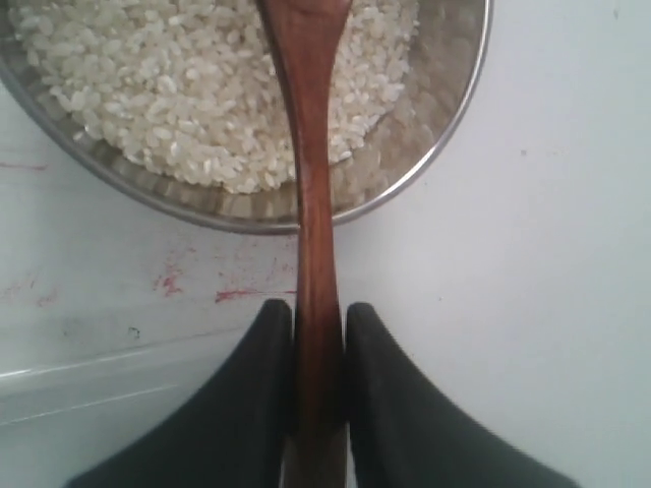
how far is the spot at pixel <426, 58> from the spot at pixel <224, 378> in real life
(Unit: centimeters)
14.0cm
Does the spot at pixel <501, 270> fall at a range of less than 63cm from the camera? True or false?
true
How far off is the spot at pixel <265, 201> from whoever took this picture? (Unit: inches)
6.0in
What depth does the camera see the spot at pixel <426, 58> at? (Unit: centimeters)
18.1cm
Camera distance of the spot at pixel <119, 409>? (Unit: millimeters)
183mm
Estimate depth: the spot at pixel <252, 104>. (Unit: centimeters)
15.3cm
